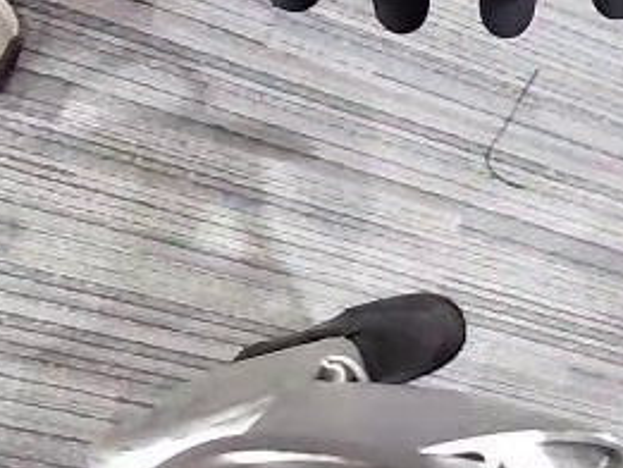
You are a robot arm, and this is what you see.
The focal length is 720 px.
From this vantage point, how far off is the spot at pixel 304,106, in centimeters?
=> 59.2 centimeters
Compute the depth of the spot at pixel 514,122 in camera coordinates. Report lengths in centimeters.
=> 60.1 centimeters
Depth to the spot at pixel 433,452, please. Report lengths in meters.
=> 0.133 meters
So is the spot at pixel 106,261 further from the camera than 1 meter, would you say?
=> no
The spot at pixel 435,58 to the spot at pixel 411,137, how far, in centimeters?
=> 7.2 centimeters
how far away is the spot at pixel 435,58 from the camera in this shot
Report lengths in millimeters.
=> 600 millimeters
